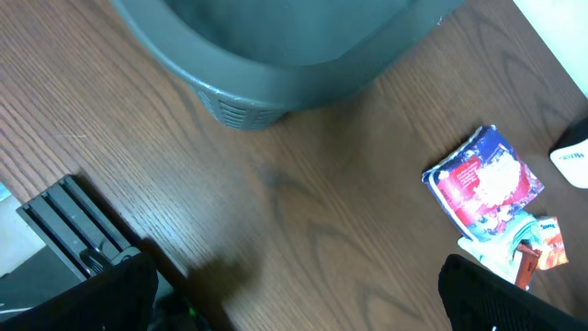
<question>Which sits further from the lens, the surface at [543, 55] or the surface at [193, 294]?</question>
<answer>surface at [543, 55]</answer>
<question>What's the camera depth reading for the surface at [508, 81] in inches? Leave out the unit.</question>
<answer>20.6</answer>
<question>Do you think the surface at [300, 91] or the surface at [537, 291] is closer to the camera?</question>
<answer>surface at [300, 91]</answer>
